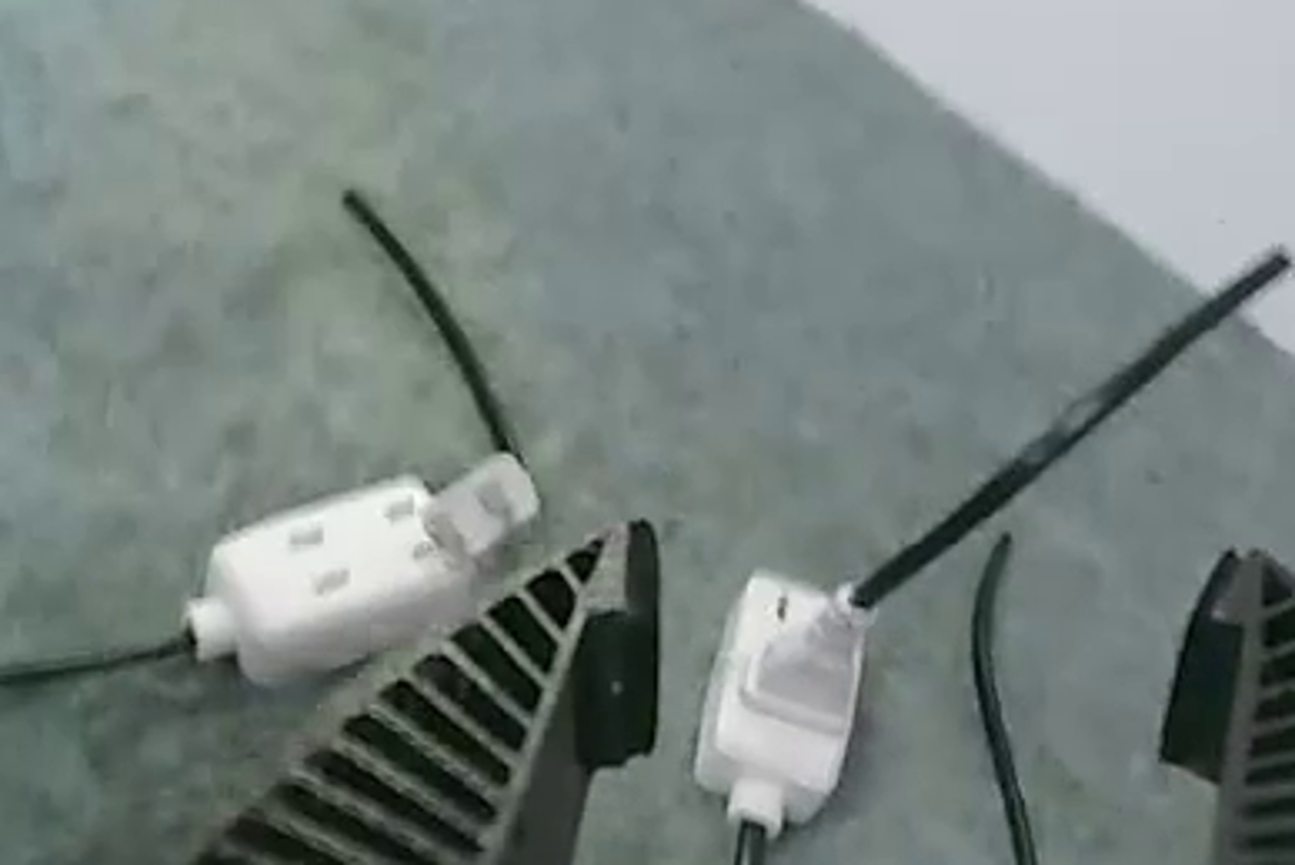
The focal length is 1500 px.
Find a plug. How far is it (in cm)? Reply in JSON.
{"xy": [325, 586], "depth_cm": 32.2}
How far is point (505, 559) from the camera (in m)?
0.366
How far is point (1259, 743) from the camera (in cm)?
10.0
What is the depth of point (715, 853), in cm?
32.4
